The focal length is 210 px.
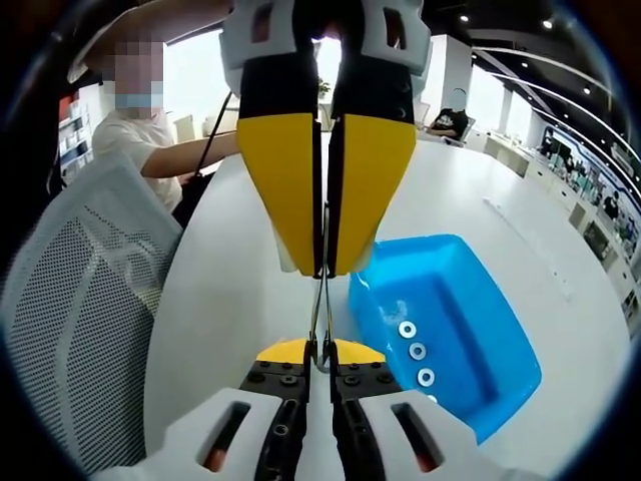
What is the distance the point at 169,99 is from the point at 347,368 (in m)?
4.94

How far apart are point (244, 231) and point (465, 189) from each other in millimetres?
450

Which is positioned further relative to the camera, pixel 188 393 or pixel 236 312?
pixel 236 312

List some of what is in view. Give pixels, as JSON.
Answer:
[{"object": "seated person", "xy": [151, 139]}, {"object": "thin silver tweezers", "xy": [319, 312]}]

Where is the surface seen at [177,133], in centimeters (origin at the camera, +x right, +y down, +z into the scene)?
(-266.0, -204.2, 280.3)

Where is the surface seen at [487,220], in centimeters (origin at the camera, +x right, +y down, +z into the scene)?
(29.8, -4.4, 29.9)

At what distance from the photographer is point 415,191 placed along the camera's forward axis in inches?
13.80

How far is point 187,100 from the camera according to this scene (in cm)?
276.5

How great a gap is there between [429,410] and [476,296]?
150 mm

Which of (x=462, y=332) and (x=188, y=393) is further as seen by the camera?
(x=462, y=332)

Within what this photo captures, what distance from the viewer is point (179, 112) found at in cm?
285.0

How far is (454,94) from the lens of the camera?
1541 mm

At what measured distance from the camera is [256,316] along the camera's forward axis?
6.76 inches

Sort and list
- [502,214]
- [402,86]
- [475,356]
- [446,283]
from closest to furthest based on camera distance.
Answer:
[402,86], [475,356], [446,283], [502,214]

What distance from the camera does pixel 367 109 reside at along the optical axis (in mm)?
46

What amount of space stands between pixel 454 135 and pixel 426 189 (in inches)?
78.82

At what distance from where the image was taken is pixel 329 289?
0.20m

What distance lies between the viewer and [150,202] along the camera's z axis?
0.681 feet
